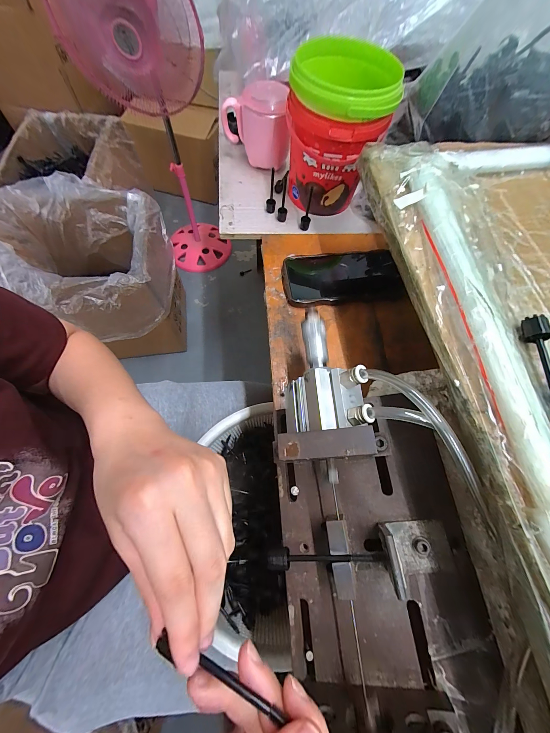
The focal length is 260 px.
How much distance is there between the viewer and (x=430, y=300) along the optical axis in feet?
0.67

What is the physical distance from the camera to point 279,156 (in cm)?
44.4

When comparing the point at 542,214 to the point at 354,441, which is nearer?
the point at 354,441

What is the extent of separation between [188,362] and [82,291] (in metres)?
0.49

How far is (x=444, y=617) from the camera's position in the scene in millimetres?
194

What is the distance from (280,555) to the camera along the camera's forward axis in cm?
20.5

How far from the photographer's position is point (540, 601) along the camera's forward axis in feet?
0.45

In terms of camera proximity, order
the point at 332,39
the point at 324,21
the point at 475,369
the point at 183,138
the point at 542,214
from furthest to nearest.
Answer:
1. the point at 183,138
2. the point at 324,21
3. the point at 332,39
4. the point at 542,214
5. the point at 475,369

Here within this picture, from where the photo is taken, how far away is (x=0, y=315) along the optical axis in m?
0.21

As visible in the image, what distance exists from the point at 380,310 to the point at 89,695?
58.2 cm

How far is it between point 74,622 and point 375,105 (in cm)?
68.3

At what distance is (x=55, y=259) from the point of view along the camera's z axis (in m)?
0.86

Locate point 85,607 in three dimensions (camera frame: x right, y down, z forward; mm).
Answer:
(-221, 281, 308)

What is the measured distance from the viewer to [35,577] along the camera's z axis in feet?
0.70

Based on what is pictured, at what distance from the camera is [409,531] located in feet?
0.70

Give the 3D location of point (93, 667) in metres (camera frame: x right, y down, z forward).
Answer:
(-0.211, 0.349, 0.306)

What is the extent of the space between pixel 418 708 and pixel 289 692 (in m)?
0.11

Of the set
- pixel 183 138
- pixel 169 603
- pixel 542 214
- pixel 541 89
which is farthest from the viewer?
pixel 183 138

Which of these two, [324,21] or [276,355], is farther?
[324,21]

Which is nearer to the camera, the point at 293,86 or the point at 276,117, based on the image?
the point at 293,86

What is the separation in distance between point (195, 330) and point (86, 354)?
91.7 cm

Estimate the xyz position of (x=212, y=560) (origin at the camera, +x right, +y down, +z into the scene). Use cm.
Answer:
(-3.1, 9.8, 13.3)

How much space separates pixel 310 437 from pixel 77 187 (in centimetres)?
94.6
